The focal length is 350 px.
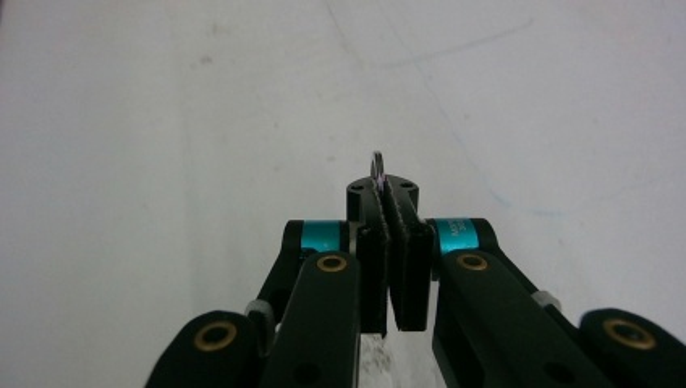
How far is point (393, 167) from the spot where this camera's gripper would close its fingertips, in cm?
9.7

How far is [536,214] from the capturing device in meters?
0.186

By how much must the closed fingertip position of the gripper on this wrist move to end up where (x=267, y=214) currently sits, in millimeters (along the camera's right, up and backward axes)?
(-51, -5, -85)

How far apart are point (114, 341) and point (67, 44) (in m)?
0.239

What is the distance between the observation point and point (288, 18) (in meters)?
0.268

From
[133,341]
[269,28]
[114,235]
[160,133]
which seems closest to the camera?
[133,341]

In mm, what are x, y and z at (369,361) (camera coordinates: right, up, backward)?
(12, -77, -160)

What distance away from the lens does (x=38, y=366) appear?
17.0 centimetres

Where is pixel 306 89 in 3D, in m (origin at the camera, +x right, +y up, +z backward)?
(-0.024, 0.069, -0.235)

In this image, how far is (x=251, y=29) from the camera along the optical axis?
0.265 m

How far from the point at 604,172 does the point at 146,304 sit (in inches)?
10.08

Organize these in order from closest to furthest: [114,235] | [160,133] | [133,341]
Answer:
1. [133,341]
2. [114,235]
3. [160,133]

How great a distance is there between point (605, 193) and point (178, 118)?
0.850ft

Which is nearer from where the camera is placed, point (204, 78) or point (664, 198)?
point (664, 198)

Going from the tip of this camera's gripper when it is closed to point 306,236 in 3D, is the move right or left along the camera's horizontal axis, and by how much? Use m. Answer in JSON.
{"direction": "left", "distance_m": 0.018}

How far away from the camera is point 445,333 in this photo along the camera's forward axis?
2.86 inches

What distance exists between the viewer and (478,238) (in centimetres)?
8.1

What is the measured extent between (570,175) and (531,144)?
2.7cm

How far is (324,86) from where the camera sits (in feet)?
0.771

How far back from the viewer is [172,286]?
183mm

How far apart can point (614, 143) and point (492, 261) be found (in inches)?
7.38

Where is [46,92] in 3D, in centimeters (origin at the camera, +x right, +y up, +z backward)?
(-21.4, 7.3, -25.2)

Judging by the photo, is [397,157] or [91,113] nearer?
[397,157]

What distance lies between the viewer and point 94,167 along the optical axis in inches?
8.66

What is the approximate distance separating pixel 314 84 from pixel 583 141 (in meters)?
0.168

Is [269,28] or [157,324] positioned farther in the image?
[269,28]

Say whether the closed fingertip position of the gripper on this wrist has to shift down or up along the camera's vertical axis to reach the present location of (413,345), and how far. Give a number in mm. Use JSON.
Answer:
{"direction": "down", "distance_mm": 64}
